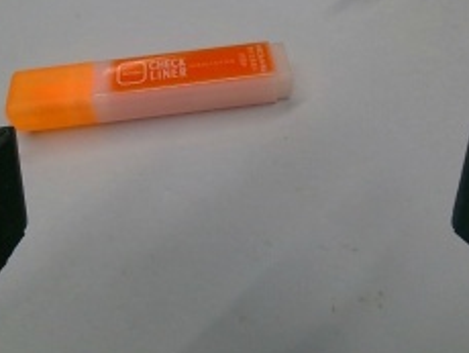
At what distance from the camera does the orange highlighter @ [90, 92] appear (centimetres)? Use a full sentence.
The orange highlighter @ [90, 92] is at a depth of 18 centimetres.
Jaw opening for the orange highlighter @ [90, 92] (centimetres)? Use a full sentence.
The orange highlighter @ [90, 92] has a width of 3 centimetres.
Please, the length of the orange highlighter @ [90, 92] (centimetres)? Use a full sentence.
The actual length of the orange highlighter @ [90, 92] is close to 12 centimetres.
